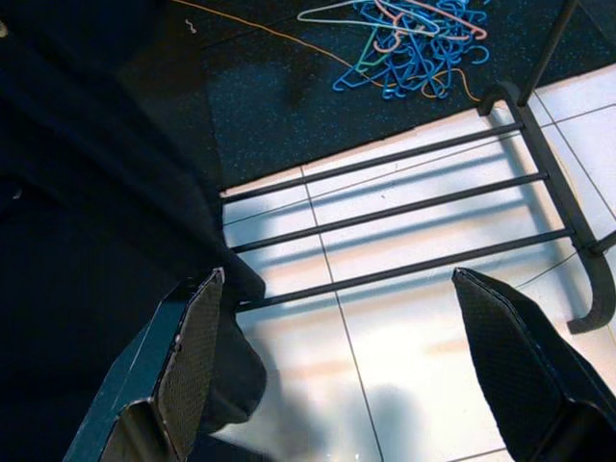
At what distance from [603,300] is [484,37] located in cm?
66.2

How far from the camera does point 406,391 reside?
679 millimetres

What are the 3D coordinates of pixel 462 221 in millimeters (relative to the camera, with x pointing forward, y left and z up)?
(782, -312, 2)

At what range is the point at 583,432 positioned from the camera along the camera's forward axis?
68 millimetres

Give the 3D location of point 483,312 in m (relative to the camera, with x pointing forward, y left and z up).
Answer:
(0.098, -0.045, -0.023)

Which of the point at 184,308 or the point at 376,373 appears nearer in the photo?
the point at 184,308

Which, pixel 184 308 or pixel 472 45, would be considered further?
pixel 472 45

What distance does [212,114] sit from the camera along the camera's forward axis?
3.257ft

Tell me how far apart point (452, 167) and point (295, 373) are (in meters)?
0.533

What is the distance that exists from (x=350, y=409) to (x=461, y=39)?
86.6cm

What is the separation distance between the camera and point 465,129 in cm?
85.1

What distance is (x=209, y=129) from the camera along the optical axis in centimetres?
98.0

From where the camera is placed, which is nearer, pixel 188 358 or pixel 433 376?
pixel 188 358

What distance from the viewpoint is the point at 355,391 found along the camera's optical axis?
695mm

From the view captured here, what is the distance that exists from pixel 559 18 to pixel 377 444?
28.81 inches

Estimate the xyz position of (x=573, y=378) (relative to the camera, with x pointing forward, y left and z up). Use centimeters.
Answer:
(7.0, -4.8, -2.9)

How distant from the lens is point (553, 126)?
2.664 feet

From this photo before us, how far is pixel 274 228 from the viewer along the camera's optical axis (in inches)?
33.27

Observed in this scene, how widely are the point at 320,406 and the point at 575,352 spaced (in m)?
0.693

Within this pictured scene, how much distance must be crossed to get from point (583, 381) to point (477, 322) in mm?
33

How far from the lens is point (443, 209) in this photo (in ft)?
2.623
